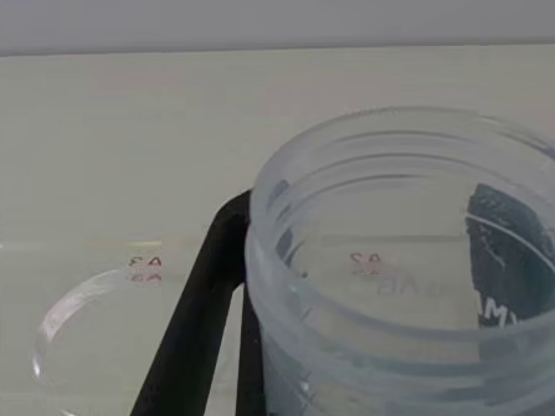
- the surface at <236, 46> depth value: 13 inches
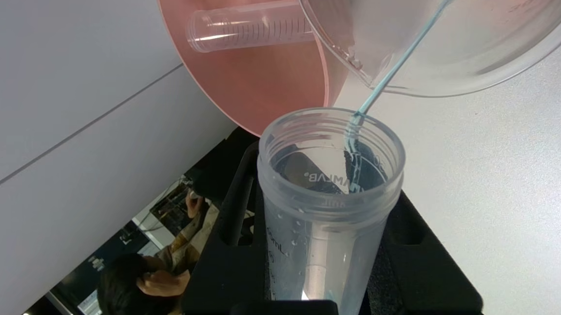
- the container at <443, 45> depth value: 8 inches
